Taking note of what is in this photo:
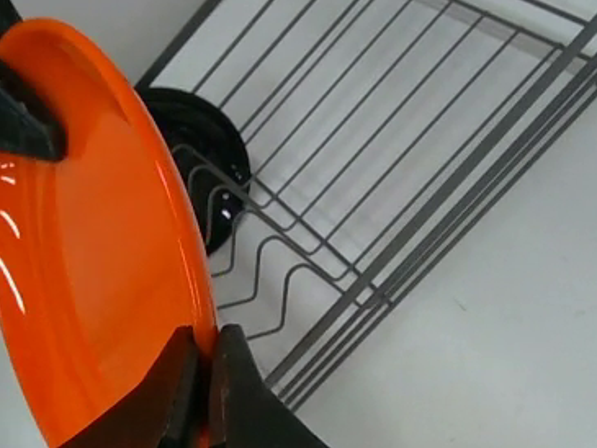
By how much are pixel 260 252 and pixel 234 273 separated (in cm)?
2.8

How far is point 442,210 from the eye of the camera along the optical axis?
440 mm

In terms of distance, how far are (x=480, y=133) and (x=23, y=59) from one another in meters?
0.332

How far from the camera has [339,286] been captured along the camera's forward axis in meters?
0.453

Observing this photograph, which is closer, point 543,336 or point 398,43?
point 543,336

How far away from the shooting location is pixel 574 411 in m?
0.356

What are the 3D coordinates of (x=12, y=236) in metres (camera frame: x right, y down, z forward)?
(-0.103, 0.004, 0.225)

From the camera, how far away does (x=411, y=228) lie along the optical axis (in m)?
0.403

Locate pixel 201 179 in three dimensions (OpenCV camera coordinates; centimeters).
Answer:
(-7.1, -3.2, 46.8)

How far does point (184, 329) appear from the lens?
13.6 centimetres

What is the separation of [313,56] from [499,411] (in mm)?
321

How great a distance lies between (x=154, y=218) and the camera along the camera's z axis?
0.174m

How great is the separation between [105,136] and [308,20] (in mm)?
422

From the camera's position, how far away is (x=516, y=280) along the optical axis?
400 mm

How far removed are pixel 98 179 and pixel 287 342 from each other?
28.4cm

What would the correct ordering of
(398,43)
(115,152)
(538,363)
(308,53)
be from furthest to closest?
(308,53), (398,43), (538,363), (115,152)

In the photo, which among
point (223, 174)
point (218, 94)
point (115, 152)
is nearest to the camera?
point (115, 152)

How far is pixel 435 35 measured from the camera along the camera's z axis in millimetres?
501

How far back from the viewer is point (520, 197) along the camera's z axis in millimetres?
420

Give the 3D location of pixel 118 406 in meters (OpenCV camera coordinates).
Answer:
(-0.027, 0.027, 0.093)

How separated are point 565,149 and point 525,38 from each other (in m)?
0.092

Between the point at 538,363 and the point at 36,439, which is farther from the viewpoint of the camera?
the point at 36,439

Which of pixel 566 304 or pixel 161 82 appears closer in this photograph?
pixel 566 304
